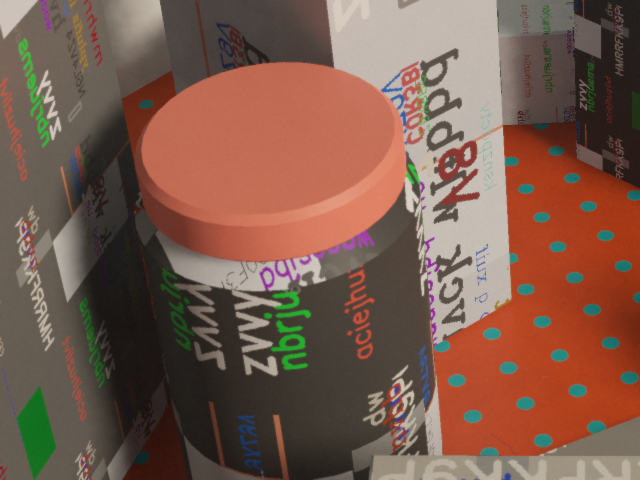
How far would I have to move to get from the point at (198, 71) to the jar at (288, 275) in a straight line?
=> roughly 137 mm
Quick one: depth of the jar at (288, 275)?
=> roughly 482 mm
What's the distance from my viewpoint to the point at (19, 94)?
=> roughly 484 mm
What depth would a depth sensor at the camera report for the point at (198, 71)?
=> roughly 601 mm
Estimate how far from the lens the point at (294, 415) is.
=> roughly 509 mm
